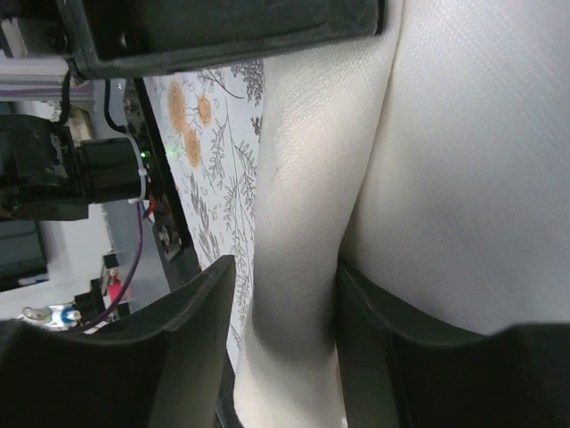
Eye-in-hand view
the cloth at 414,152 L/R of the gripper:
right
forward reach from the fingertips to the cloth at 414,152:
0.7 cm
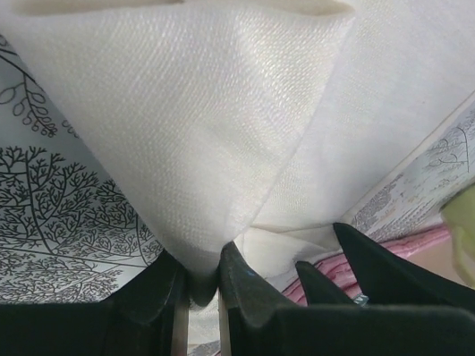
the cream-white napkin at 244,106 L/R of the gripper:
right
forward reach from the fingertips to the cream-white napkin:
0.8 cm
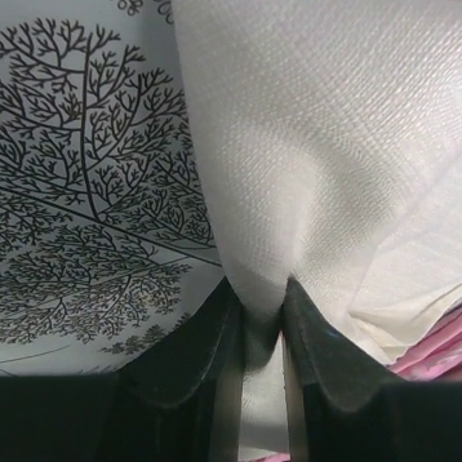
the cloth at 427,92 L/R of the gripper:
right
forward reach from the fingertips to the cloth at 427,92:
0.8 cm
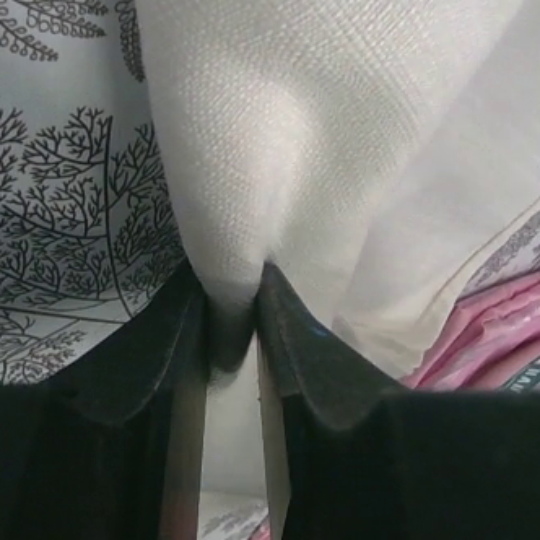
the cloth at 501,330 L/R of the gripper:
right
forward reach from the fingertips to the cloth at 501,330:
7.0 cm
